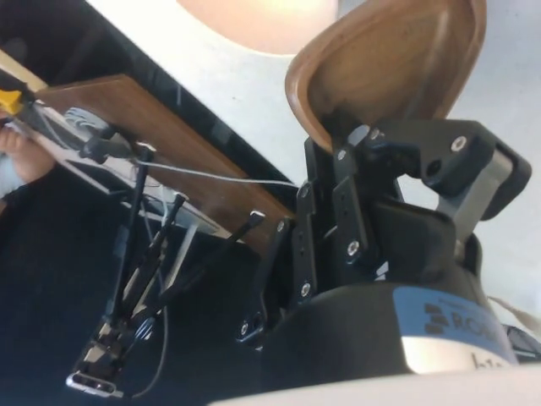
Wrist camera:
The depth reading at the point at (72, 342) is 230 centimeters.
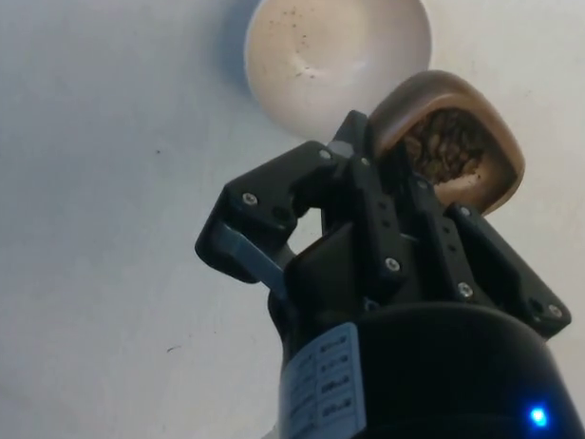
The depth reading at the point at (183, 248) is 50 centimeters.
